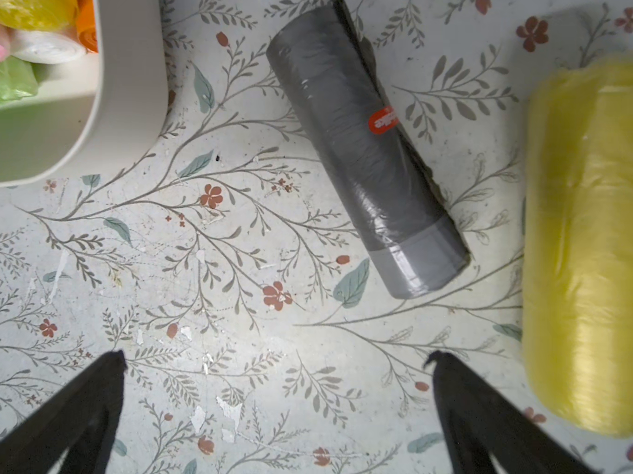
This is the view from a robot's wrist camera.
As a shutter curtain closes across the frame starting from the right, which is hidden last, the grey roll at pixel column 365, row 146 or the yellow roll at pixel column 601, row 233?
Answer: the grey roll
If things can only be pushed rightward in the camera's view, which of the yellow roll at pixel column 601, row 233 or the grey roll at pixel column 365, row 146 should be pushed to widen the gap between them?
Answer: the yellow roll
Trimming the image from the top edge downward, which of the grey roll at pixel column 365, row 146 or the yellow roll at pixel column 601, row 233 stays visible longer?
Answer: the yellow roll
